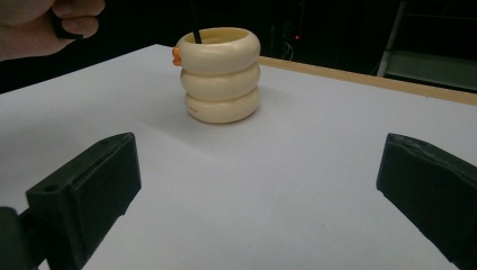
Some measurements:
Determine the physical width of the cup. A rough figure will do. ~10 centimeters.
